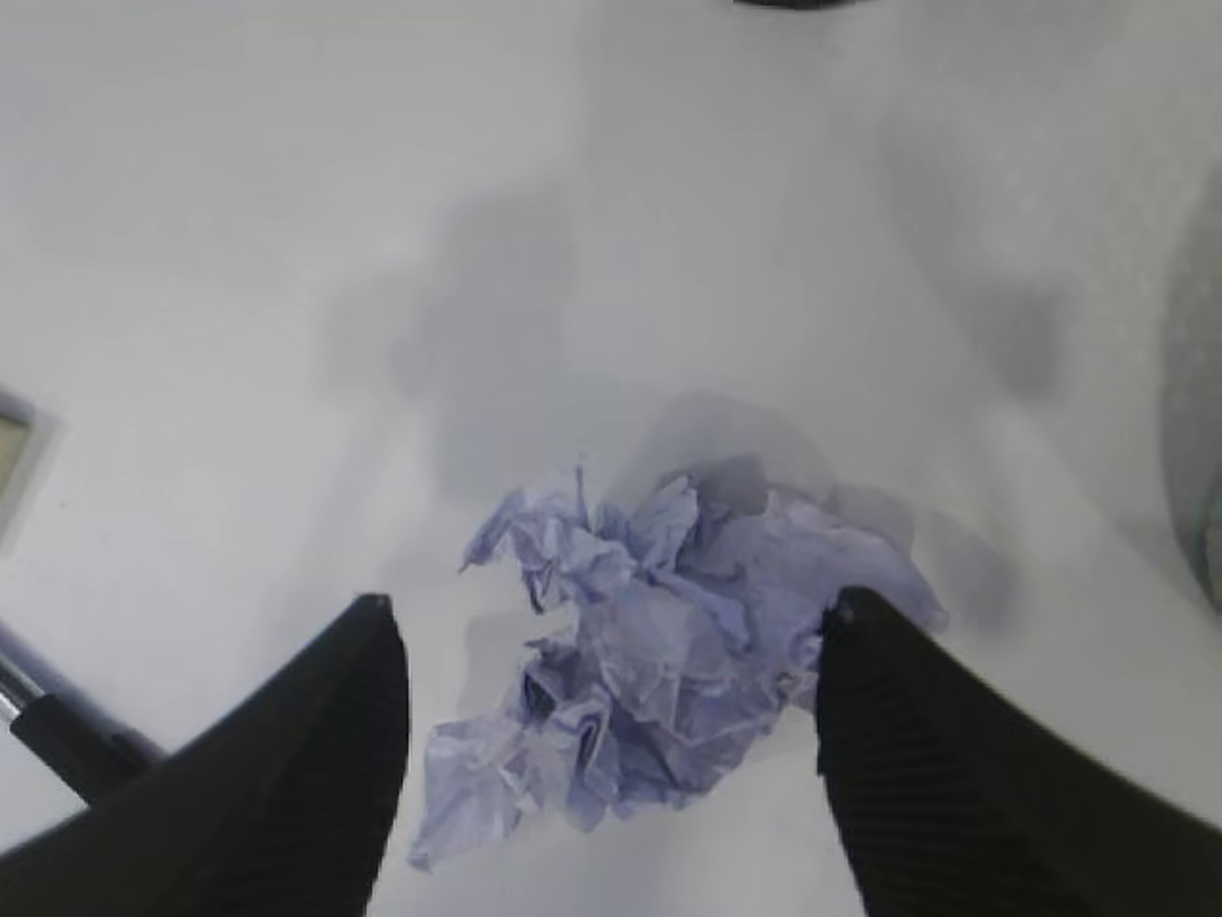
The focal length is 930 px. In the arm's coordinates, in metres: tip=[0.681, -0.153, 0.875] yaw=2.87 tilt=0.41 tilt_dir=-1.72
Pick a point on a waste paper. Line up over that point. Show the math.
Waste paper: at (669, 658)
Spot straight below the gripper: (613, 569)
Offset right in the picture ≈ 0.009 m
Offset up in the picture ≈ -0.013 m
Picture right, in the arm's axes = (cos(yaw), sin(yaw)) = (cos(2.87), sin(2.87)) = (-0.963, 0.268)
Picture up, in the arm's axes = (-sin(yaw), cos(yaw)) = (-0.268, -0.963)
Move = offset right * picture right + offset up * picture up = 0.009 * (-0.963, 0.268) + (-0.013) * (-0.268, -0.963) = (-0.005, 0.015) m
Goal = tip + move = (0.681, -0.153) + (-0.005, 0.015) = (0.676, -0.138) m
Distance to move = sqrt((-0.005)^2 + 0.015^2) = 0.016 m
Already lined up (within 0.02 m)? 0.016 < 0.02, so yes
